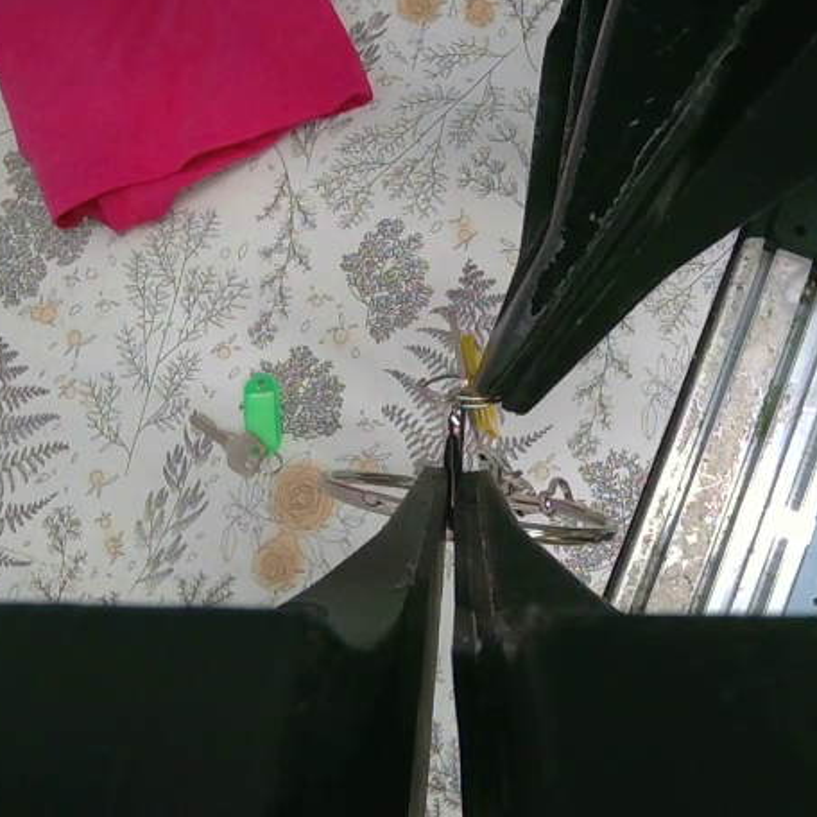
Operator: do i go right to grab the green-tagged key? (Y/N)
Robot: N
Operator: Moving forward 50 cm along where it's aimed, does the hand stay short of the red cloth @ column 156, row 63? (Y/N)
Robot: N
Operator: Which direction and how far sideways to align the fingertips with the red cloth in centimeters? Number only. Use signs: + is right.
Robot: -18.3
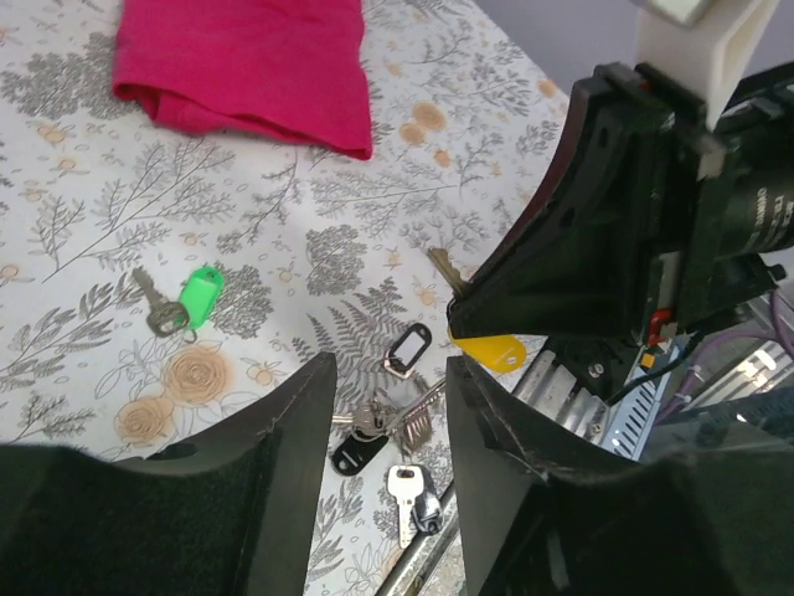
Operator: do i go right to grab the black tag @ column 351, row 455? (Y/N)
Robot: N
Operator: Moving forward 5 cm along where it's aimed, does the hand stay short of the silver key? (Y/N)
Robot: N
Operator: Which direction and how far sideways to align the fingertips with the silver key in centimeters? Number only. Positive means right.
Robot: 0.7
